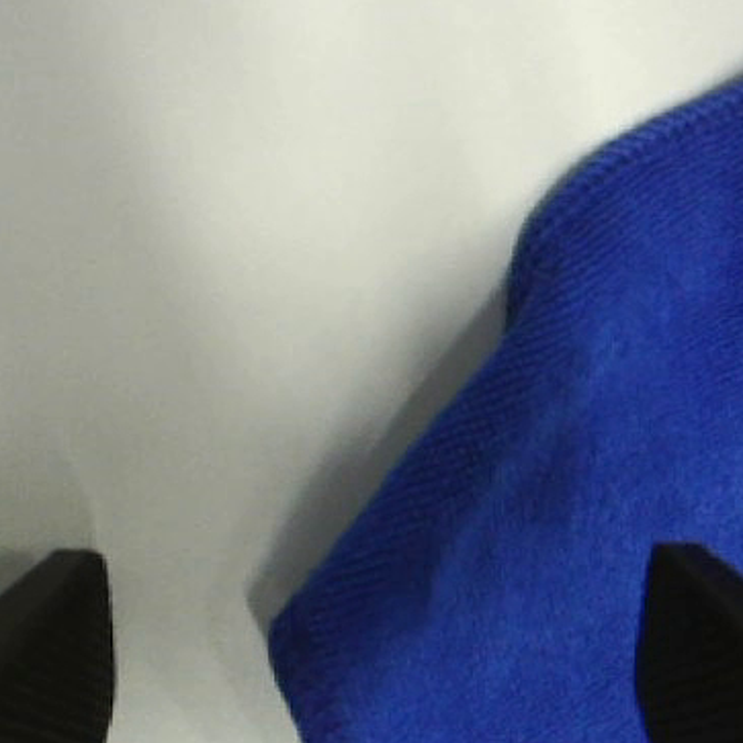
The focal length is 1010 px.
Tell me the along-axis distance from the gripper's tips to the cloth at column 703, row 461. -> 0.042 m.
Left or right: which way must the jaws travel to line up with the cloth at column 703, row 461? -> Right.
